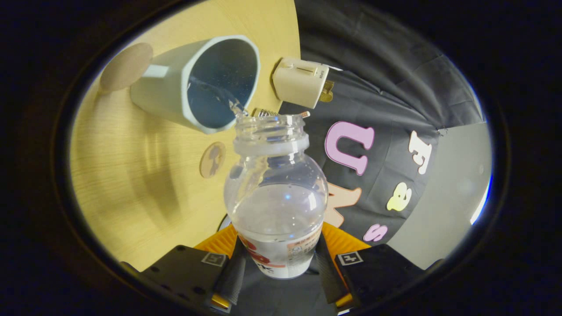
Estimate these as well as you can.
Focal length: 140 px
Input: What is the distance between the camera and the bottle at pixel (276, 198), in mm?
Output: 76 mm
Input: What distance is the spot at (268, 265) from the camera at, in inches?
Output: 3.6 in
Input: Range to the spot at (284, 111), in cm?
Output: 79.2 cm
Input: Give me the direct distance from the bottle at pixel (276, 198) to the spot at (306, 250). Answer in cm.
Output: 5.8 cm
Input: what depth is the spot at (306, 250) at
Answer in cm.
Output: 8.8 cm
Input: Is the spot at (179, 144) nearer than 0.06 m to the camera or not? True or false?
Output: false
